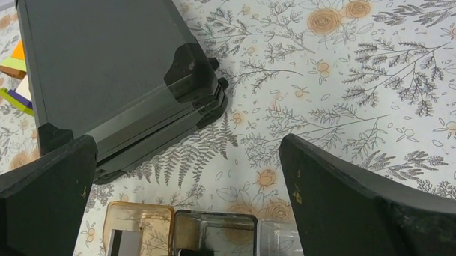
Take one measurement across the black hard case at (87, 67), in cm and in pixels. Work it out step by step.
Real size ≈ 20.1 cm
Opposite edges: (33, 99), (179, 15)
Apparent size = √((179 − 33)² + (99 − 15)²) = 168 px
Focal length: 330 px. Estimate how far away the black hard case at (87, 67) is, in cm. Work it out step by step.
Depth = focal length × real size ÷ apparent size = 330 × 20.1 ÷ 168 = 39.5 cm
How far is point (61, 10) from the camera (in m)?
0.45
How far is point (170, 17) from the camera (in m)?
0.37
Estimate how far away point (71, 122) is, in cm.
35.0
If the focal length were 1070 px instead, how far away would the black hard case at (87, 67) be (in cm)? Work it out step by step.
Depth = focal length × real size ÷ apparent size = 1070 × 20.1 ÷ 168 = 128.0 cm
